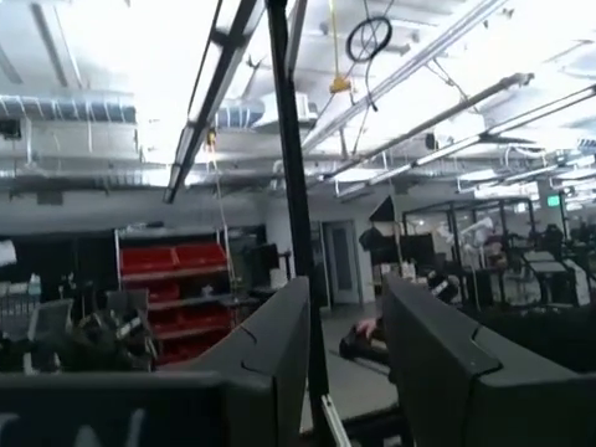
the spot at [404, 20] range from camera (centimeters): 328
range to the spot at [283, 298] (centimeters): 9
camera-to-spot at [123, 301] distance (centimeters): 369
